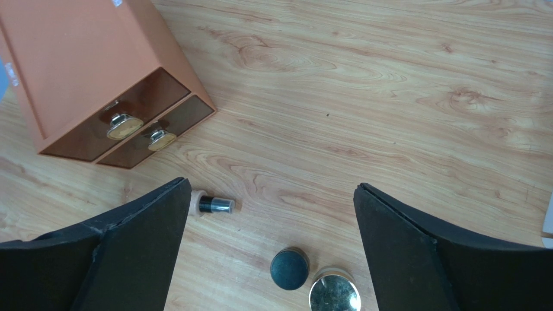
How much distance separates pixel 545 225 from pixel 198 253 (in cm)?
42.0

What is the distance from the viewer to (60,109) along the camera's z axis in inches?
11.44

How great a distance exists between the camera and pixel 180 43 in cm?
45.2

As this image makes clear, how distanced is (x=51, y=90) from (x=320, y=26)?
0.351 metres

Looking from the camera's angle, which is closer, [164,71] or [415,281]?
[415,281]

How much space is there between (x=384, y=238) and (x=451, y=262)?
4.1 cm

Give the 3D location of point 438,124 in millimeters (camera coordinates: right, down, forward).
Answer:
(206, -39, 356)

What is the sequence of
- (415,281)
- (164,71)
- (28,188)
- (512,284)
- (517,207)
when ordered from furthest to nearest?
(28,188) > (517,207) > (164,71) > (415,281) > (512,284)

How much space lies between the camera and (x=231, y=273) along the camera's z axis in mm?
372

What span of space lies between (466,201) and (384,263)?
292mm

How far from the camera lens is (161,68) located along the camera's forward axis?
0.278 metres

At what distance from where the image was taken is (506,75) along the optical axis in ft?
1.150

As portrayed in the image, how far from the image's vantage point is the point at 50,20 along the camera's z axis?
315mm

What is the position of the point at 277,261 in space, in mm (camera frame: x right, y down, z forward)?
(2, 127, 332)

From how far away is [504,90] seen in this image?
34.8 centimetres

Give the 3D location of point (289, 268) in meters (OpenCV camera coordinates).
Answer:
(0.015, 0.134, 0.328)

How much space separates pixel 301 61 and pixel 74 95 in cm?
28.6

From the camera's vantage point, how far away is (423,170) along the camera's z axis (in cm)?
35.0

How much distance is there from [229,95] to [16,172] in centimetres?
40.1

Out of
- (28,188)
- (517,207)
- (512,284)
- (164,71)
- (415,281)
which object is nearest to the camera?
(512,284)

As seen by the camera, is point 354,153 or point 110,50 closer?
point 110,50

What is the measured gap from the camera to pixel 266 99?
0.406 m

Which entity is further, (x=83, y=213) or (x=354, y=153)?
(x=83, y=213)
